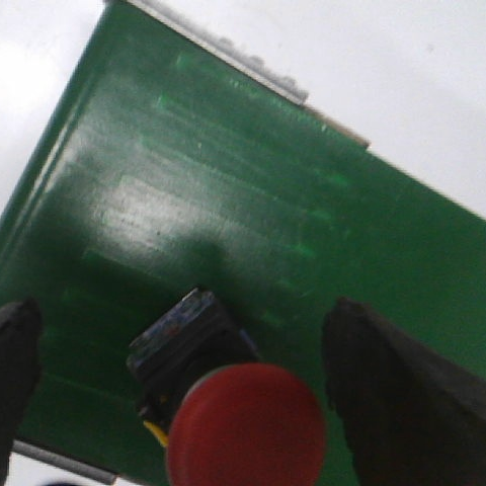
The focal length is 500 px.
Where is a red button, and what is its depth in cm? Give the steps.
Position in the image: (249, 429)
Endpoints: (172, 424), (323, 424)
Apparent size = 323 − 172 = 151 px
Actual size ≈ 3.7 cm
Depth = focal length × actual size ÷ apparent size = 500 × 3.7 ÷ 151 = 12.3 cm
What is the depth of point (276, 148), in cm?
18.6
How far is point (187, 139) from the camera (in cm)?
17.9
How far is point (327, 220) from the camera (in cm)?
19.3
